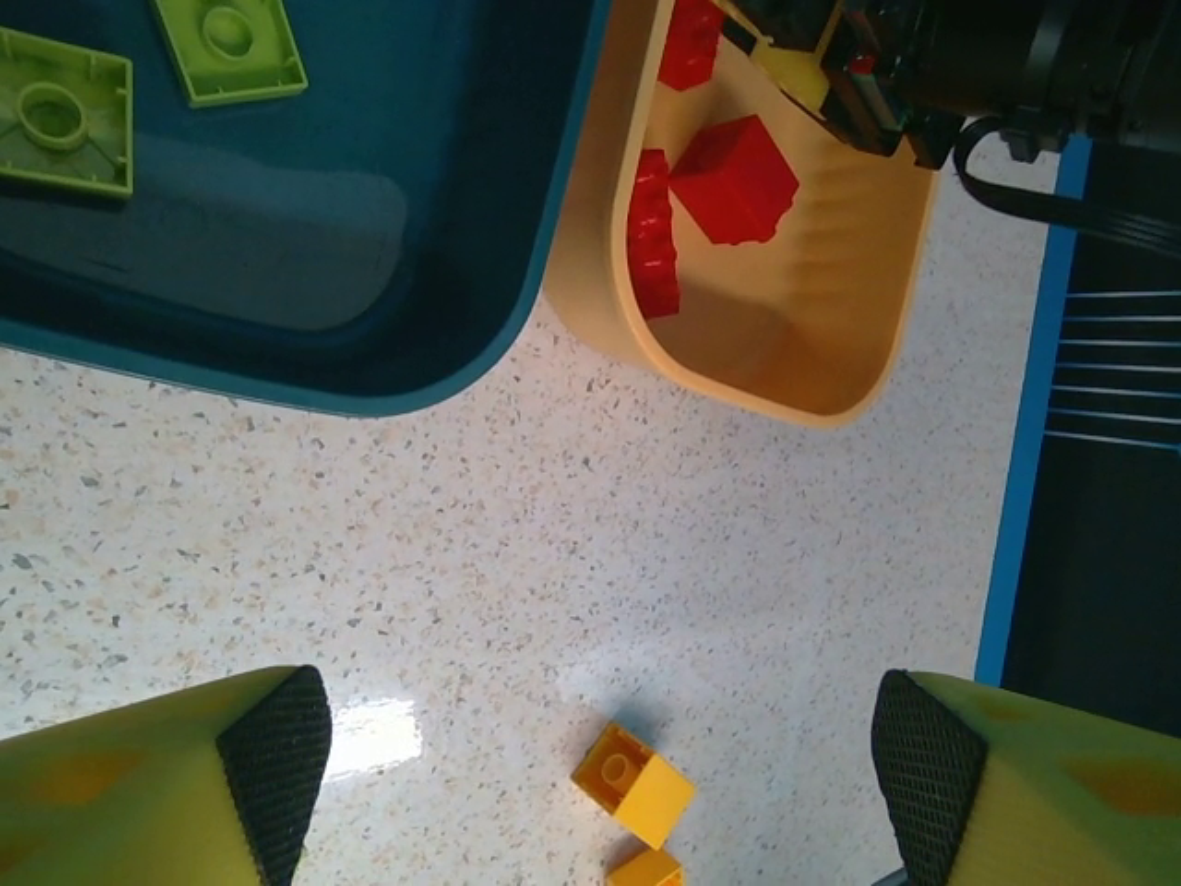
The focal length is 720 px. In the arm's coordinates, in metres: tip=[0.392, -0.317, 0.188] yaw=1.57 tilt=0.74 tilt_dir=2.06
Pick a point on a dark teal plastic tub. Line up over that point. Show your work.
Dark teal plastic tub: at (329, 250)
Where the gripper would land: (267, 487)
Error right in the picture ≈ 0.022 m
Error up in the picture ≈ 0.075 m
Picture right, in the arm's axes = (cos(yaw), sin(yaw)) = (cos(1.57), sin(1.57)) = (0.001, 1.000)
Picture up, in the arm's axes = (-sin(yaw), cos(yaw)) = (-1.000, 0.001)
Move = error right × picture right + error up × picture up = 0.022 × (0.001, 1.000) + 0.075 × (-1.000, 0.001) = (-0.075, 0.022) m
Target = tip + move = (0.392, -0.317) + (-0.075, 0.022) = (0.317, -0.295) m
Length of the move = √((-0.075)² + 0.022²) = 0.078 m
Lined up before moving (within 0.02 m)? 0.078 ≥ 0.02, so no
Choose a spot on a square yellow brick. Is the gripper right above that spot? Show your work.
Square yellow brick: at (624, 776)
Where the gripper would land: (267, 487)
Error right in the picture ≈ 0.129 m
Error up in the picture ≈ -0.140 m
Picture right, in the arm's axes = (cos(yaw), sin(yaw)) = (cos(1.57), sin(1.57)) = (0.001, 1.000)
Picture up, in the arm's axes = (-sin(yaw), cos(yaw)) = (-1.000, 0.001)
Move = error right × picture right + error up × picture up = 0.129 × (0.001, 1.000) + (-0.140) × (-1.000, 0.001) = (0.140, 0.129) m
Target = tip + move = (0.392, -0.317) + (0.140, 0.129) = (0.532, -0.188) m
Length of the move = √(0.140² + 0.129²) = 0.190 m
Lined up (within 0.02 m)? 0.190 ≥ 0.02, so no
